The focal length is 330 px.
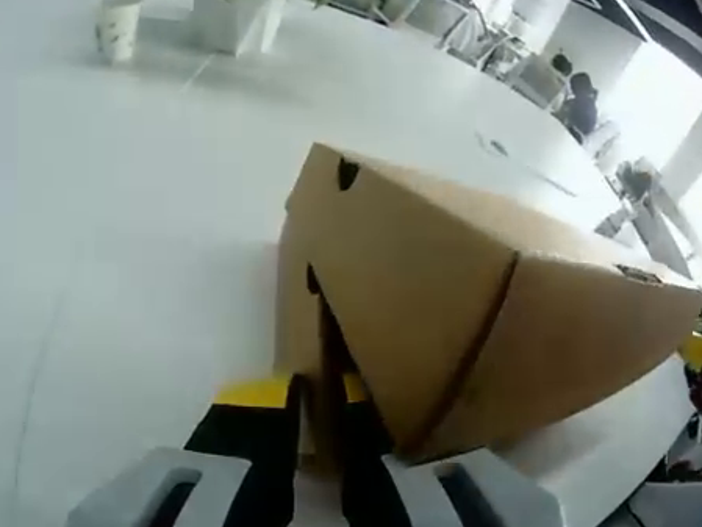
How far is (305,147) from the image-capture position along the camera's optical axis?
316 mm

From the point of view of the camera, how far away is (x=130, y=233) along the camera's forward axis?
0.634 feet

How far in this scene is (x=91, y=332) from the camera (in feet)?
0.49

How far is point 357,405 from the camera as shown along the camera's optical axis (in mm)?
85

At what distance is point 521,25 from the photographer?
2.86m

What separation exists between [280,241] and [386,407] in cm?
17.6

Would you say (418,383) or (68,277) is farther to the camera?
(68,277)

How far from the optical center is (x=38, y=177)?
0.17m

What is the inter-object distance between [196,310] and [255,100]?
0.26 m

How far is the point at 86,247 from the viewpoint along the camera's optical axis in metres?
0.17

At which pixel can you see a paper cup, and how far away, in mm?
(116,28), 244 mm

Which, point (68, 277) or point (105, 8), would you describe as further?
point (105, 8)

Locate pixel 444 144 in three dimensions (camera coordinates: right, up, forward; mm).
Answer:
(139, 166, 443)

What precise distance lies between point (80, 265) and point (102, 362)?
7.0 cm

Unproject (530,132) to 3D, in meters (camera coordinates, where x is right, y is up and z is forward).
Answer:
(0.478, 0.319, 0.720)

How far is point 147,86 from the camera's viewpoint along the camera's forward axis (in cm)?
28.2

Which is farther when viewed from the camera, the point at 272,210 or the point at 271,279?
the point at 272,210

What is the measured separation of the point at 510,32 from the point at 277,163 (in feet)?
14.06
